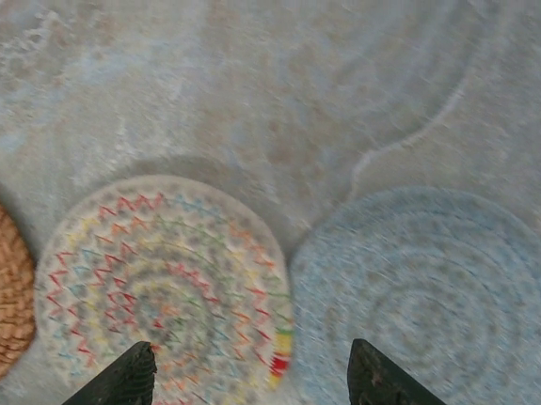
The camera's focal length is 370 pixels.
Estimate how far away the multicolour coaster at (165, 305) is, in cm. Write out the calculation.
Physical span ~ 10.3 cm
Edge pixels: (58, 227), (278, 383)
Apparent span = sqrt((278 - 58)**2 + (383 - 227)**2) = 270 px
Depth = focal length * physical span / apparent span = 370 * 10.3 / 270 = 14.1 cm
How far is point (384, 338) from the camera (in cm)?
13.6
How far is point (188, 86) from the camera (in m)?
0.140
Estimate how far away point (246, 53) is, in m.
0.137
